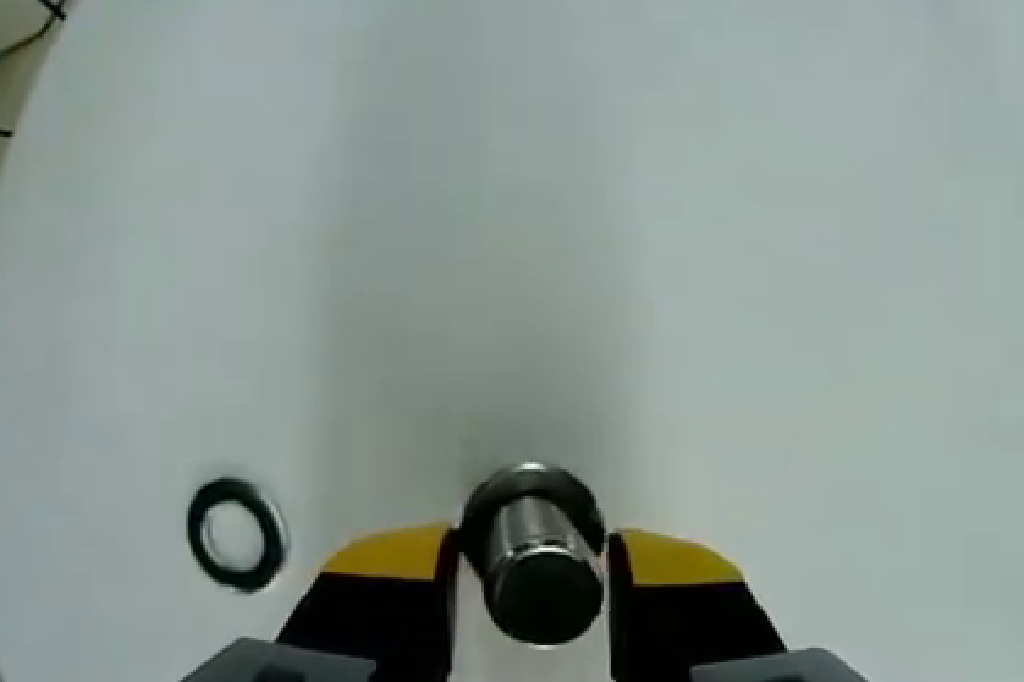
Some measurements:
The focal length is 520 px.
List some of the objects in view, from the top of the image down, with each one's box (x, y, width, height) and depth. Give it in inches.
- black rubber ring: [457, 467, 149, 110], 5.0 in
- black rubber ring: [186, 479, 102, 115], 5.1 in

